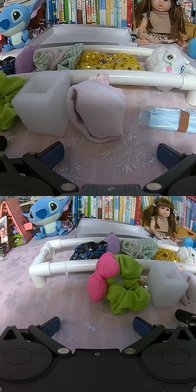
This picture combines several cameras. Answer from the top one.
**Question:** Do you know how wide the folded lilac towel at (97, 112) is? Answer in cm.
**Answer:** About 5.9 cm.

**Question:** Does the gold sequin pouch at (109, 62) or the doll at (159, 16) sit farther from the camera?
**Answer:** The doll.

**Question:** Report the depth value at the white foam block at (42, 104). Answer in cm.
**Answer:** About 12.9 cm.

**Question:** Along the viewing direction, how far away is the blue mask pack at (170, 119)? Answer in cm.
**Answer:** About 17.3 cm.

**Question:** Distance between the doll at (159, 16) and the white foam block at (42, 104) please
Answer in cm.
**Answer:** About 46.8 cm.

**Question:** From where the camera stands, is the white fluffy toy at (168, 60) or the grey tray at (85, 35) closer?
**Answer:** The white fluffy toy.

